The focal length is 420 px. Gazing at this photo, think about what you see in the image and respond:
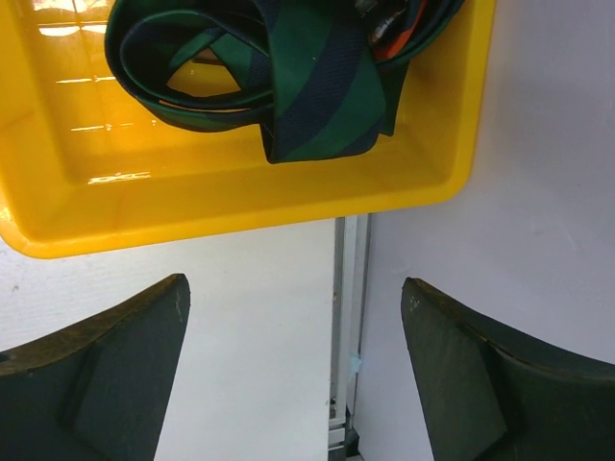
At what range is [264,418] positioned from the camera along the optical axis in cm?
38.8

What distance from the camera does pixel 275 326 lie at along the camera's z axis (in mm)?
340

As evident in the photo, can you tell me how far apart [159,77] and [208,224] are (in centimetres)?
8.1

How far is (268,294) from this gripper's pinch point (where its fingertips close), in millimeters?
180

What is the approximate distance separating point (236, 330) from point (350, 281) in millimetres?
100

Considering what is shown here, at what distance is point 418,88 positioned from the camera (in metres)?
0.25

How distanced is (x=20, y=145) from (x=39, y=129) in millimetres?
24

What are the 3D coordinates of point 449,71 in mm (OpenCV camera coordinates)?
(76, -85, 223)

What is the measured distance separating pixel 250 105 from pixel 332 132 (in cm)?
4.2

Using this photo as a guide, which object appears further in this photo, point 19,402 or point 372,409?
point 372,409

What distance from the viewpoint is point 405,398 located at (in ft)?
1.15

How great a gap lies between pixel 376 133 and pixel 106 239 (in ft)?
0.48

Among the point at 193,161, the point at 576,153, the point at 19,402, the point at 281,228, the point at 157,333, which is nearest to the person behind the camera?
the point at 19,402

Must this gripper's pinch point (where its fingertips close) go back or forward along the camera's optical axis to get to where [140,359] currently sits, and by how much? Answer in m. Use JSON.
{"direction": "back", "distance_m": 0.048}

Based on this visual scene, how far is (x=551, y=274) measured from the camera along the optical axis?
0.19 m

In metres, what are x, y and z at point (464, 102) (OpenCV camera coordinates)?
(0.082, -0.067, 0.217)

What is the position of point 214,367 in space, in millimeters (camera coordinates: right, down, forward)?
(-77, 114, 344)

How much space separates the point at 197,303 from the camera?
1.025 ft

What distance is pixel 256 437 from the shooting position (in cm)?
39.7

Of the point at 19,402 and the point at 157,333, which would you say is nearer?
the point at 19,402

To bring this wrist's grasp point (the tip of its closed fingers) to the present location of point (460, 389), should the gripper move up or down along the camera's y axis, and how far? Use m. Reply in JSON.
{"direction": "down", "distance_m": 0.017}

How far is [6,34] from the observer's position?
7.47 inches

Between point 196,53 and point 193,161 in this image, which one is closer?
point 196,53

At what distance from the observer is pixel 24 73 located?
0.666 feet

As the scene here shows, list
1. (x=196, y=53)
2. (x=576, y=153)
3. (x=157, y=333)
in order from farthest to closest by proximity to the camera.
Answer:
1. (x=196, y=53)
2. (x=576, y=153)
3. (x=157, y=333)

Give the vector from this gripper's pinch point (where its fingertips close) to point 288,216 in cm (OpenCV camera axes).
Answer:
(-0.5, -2.6, 7.8)

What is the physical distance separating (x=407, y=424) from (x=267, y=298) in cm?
16.4
